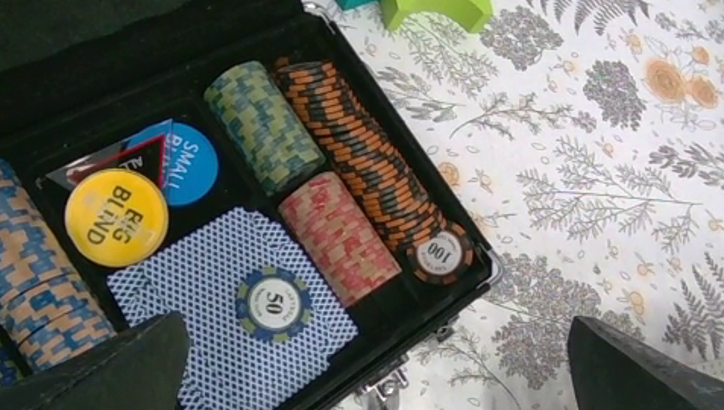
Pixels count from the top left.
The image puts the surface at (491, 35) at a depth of 498 millimeters.
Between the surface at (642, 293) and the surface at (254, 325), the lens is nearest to the surface at (254, 325).
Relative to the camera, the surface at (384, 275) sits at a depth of 350 millimeters.
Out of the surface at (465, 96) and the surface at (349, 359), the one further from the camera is the surface at (465, 96).
